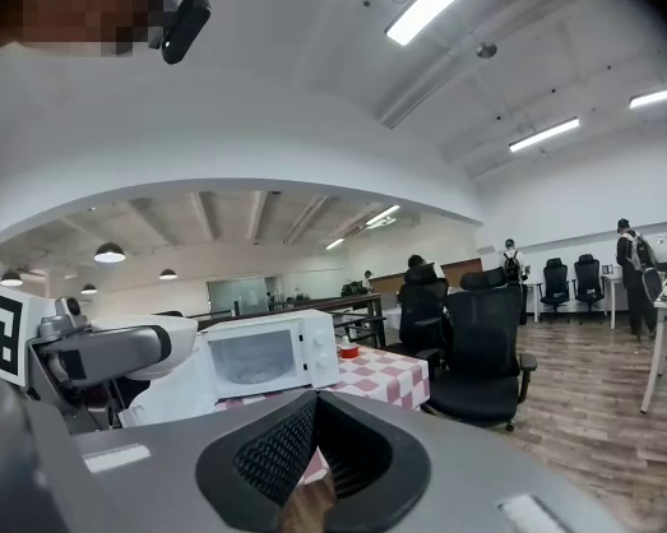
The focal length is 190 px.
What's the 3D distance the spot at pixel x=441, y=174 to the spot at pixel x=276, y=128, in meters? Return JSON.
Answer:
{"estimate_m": 2.87}
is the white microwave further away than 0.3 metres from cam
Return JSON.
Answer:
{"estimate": true}
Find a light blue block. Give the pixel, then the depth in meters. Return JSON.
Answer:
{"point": null, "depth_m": null}
